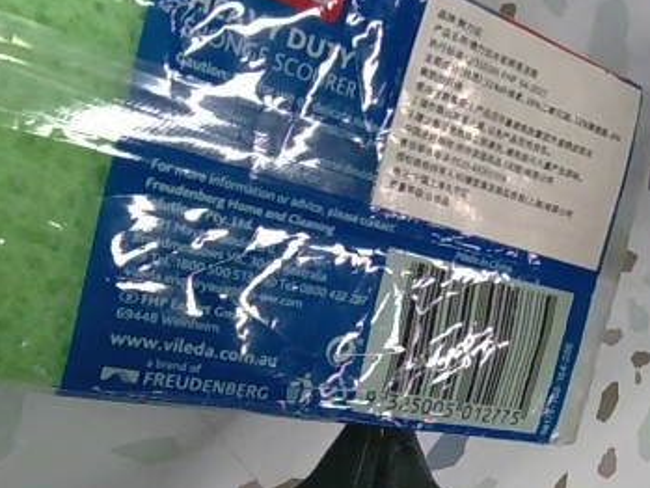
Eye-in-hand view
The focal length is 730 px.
- Say the depth of point 304,311.
- 0.115 m
- what's the real distance point 436,399 to point 401,261
- 0.026 m
- Compute the norm of the vector from point 192,138 to point 174,41.
- 0.013 m
- Distance from point 455,13 to point 611,190?
- 0.046 m
- quick q: point 192,138 farther from cam than point 611,190? Reply YES or NO.
- NO
- Taking 0.063 m as the threshold, is point 401,261 beyond it from the camera? Reply YES or NO.
- YES
- please estimate depth for point 174,41
- 0.104 m
